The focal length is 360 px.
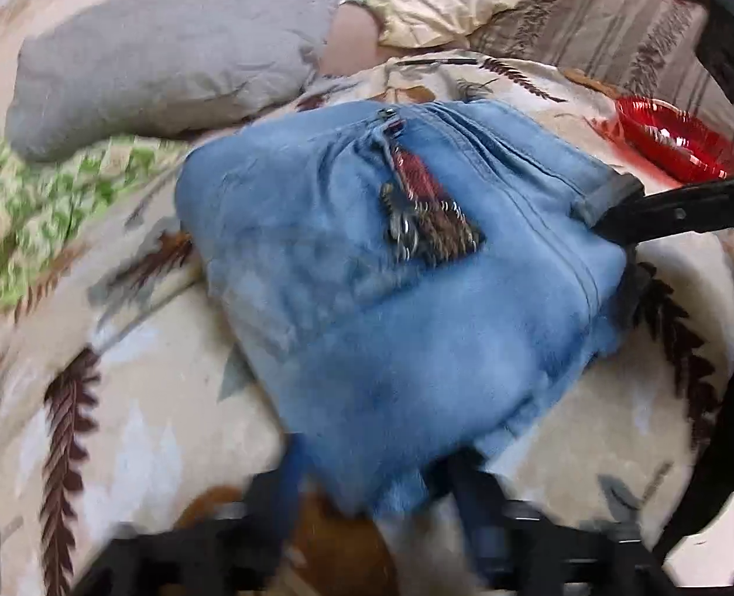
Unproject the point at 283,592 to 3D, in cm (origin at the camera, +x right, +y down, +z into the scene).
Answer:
(-3.3, 11.2, 10.1)

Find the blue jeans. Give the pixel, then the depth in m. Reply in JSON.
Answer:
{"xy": [408, 300], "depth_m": 0.123}

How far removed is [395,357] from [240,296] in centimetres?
7.2

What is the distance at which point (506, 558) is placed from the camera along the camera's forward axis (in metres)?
0.06

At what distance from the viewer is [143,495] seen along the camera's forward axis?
132 millimetres

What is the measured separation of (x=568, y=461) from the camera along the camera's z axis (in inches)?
4.91

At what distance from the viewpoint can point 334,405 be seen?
0.12 meters

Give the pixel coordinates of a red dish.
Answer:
(678, 143)

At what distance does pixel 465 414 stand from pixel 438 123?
15.7cm

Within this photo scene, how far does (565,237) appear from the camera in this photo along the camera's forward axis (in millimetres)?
135

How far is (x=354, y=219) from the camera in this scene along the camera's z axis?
0.14 meters

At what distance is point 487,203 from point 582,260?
0.154 ft

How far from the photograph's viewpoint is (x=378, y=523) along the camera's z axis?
0.12m

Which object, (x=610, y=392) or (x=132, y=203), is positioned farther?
(x=132, y=203)

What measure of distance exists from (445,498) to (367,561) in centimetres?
3.9

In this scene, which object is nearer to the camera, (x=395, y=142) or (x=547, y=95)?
(x=395, y=142)

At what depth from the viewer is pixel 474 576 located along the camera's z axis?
0.10m

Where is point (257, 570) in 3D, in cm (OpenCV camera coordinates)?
(-2.3, 5.6, 5.6)

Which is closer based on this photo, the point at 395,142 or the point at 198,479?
the point at 198,479
